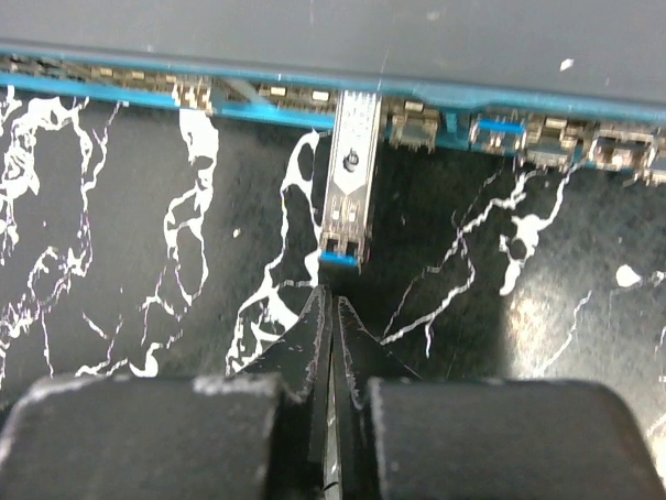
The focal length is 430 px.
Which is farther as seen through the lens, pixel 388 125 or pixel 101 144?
pixel 101 144

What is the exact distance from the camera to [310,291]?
15.7 cm

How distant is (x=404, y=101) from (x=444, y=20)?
0.87 inches

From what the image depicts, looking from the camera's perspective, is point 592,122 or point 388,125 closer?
point 592,122

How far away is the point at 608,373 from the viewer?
12.9cm

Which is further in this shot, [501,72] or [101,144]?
[101,144]

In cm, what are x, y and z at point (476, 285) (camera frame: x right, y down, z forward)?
(4.7, 1.2, 14.0)

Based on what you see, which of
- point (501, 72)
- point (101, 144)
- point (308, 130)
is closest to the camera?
point (501, 72)

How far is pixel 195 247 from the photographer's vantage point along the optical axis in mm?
170

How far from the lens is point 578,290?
0.13 m

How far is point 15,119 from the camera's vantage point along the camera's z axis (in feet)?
0.65

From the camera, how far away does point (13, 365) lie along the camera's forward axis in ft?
0.64

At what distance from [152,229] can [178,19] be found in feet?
0.27

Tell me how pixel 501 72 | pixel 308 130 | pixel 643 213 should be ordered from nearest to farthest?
pixel 501 72, pixel 643 213, pixel 308 130

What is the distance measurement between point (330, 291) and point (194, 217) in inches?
2.47

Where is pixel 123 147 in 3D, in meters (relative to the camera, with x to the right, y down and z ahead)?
(-0.088, -0.043, 0.180)

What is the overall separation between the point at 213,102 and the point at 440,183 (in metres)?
0.08

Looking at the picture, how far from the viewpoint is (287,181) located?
0.16m

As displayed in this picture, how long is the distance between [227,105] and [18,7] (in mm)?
72

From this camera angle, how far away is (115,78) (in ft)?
0.52

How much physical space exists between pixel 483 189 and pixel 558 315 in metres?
0.05

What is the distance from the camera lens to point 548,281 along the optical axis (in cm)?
13.4

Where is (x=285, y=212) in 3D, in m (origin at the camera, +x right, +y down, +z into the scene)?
(-0.017, -0.014, 0.159)
